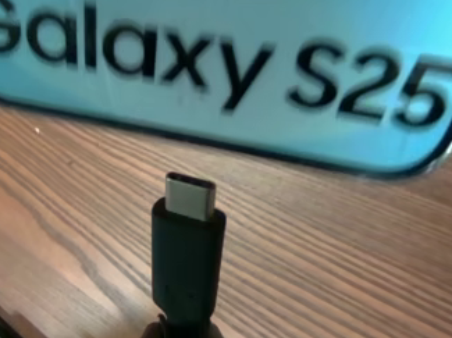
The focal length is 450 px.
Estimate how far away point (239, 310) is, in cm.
33.6
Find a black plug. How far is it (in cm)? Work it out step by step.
Location: (189, 220)
Edges: (152, 249), (221, 249)
Size in the image = 221 - 152 = 69 px
True size ~ 1.3 cm
Depth = focal length * true size / size in the image = 450 * 1.3 / 69 = 8.5 cm
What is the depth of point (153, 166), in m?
0.399
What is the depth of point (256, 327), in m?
0.328
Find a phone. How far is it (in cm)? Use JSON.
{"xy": [288, 45], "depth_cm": 5.4}
